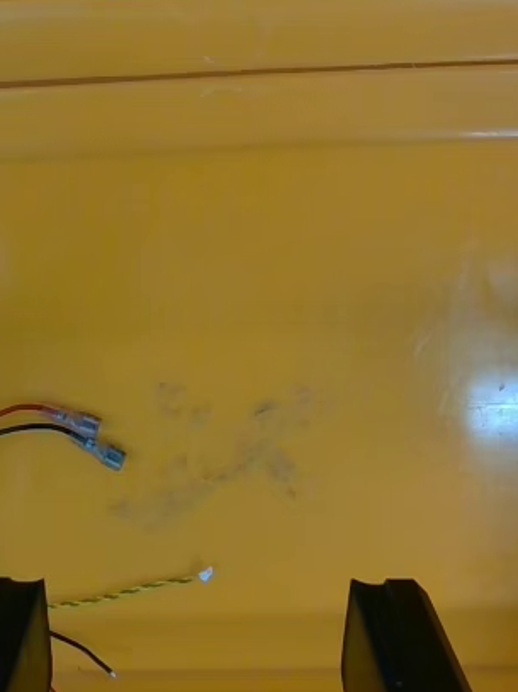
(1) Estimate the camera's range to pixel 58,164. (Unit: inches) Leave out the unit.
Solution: 7.6
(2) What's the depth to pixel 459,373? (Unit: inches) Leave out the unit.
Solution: 9.6
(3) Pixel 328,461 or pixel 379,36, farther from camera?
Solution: pixel 328,461
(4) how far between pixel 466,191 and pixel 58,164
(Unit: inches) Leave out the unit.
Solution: 4.9
